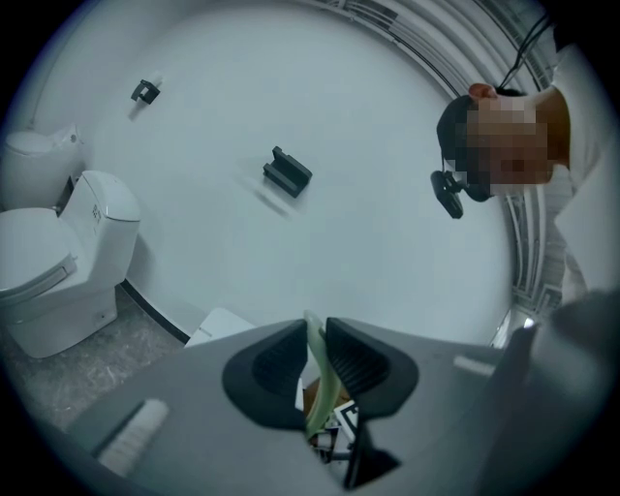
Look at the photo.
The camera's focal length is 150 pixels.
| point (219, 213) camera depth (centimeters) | 55.1 |
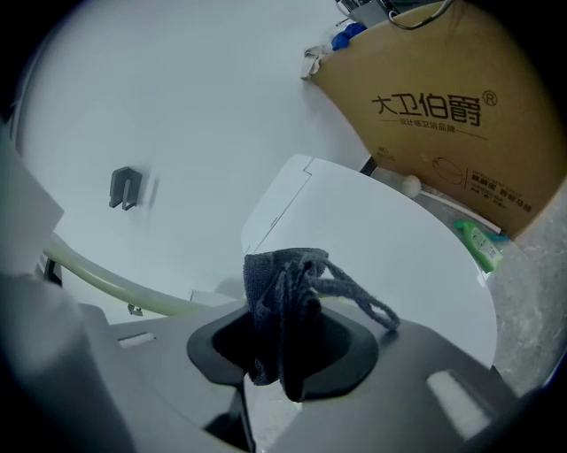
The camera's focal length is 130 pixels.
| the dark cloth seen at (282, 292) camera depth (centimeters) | 7.3 |
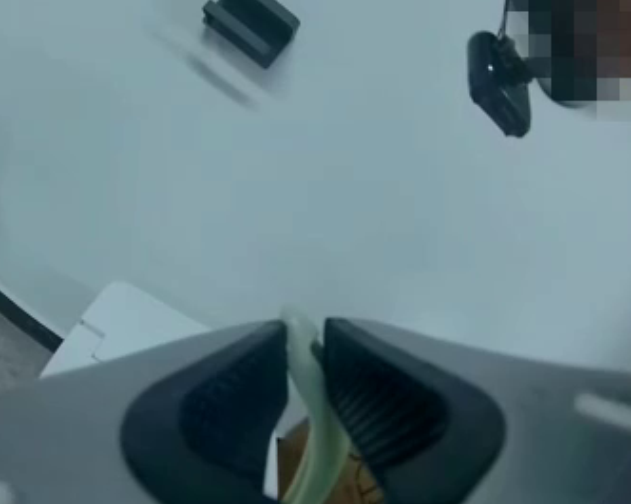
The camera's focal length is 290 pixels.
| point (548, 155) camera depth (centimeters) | 72.7 |
